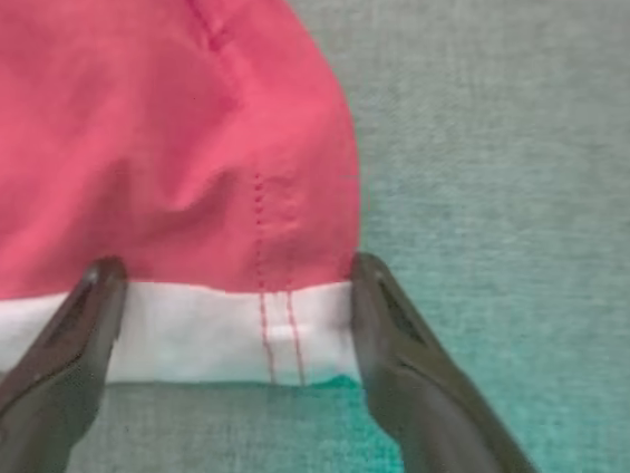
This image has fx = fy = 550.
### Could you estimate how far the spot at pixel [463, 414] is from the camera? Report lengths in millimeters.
76 millimeters

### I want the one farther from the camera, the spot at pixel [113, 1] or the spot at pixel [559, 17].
the spot at pixel [559, 17]

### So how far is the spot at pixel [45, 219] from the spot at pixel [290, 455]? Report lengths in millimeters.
63 millimeters

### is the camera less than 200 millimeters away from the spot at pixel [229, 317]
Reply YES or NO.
YES

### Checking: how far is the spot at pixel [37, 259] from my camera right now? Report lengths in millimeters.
93 millimeters

